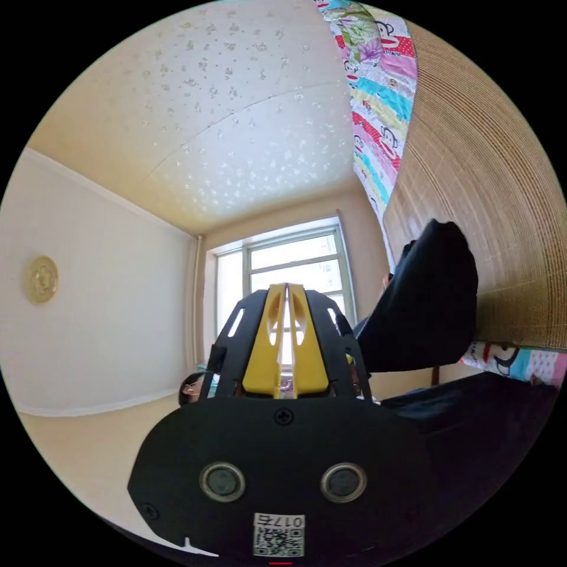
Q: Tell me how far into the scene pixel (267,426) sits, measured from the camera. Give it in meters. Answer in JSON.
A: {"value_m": 0.042}
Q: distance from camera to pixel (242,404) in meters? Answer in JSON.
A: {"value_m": 0.048}
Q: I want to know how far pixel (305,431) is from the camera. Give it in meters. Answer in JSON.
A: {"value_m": 0.041}
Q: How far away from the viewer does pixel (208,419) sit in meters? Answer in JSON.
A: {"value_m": 0.042}
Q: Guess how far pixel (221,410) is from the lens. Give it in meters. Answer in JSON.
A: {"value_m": 0.046}
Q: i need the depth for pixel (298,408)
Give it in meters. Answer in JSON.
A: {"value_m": 0.047}
